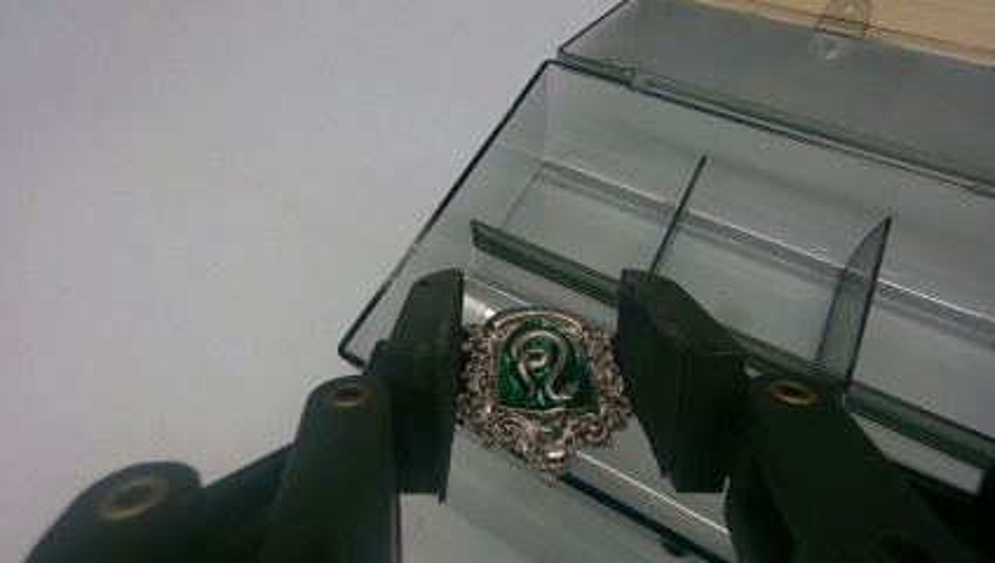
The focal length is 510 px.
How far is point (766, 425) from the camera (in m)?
0.062
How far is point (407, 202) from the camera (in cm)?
20.9
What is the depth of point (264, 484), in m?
0.065
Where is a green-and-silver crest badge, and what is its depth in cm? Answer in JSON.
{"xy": [543, 404], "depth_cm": 9.0}
